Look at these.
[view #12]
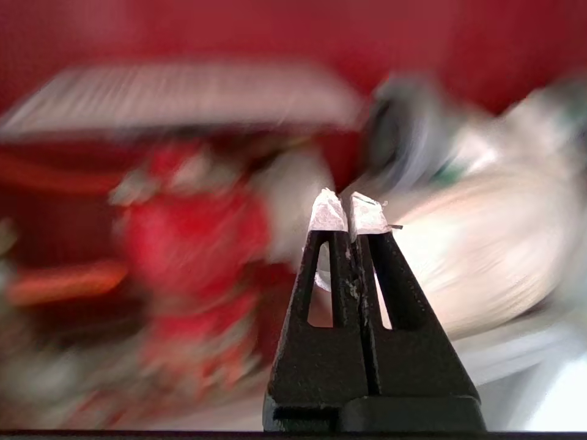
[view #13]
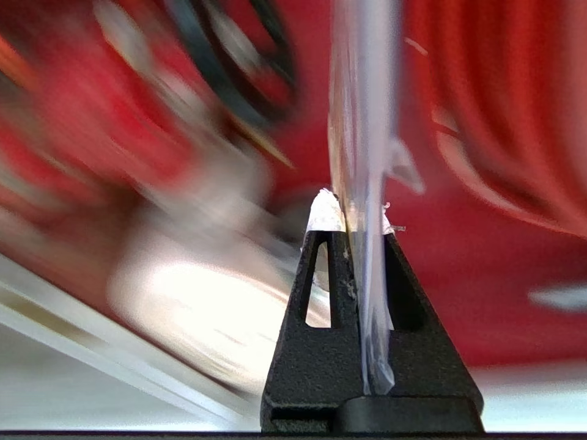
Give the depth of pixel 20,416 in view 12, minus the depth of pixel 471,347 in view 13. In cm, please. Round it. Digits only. -12
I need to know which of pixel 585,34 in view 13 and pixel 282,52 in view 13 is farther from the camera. pixel 282,52 in view 13
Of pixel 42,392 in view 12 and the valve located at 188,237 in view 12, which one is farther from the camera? pixel 42,392 in view 12
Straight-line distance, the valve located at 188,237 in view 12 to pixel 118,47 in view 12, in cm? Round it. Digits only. 16
